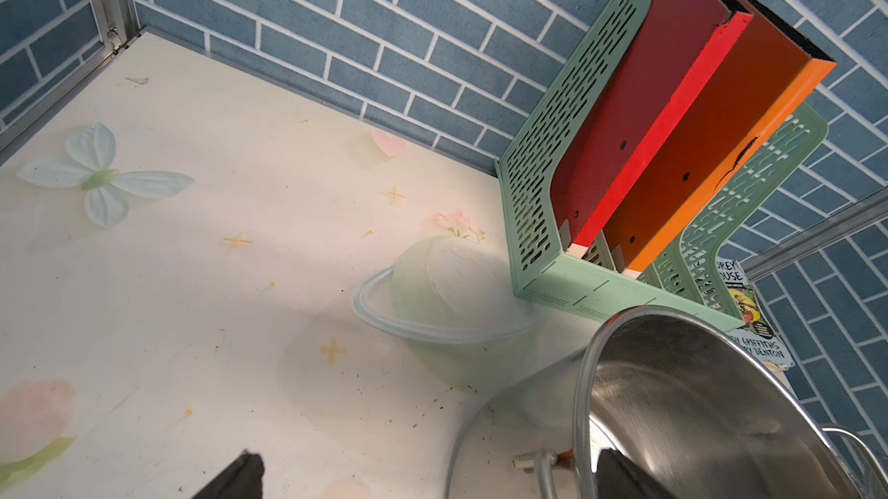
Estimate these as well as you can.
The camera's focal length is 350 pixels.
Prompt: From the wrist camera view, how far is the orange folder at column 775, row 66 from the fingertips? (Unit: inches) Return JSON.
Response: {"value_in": 15.0}

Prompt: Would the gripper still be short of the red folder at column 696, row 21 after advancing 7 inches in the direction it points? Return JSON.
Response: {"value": true}

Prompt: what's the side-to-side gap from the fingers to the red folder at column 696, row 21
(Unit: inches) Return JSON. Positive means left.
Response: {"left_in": -8.1}

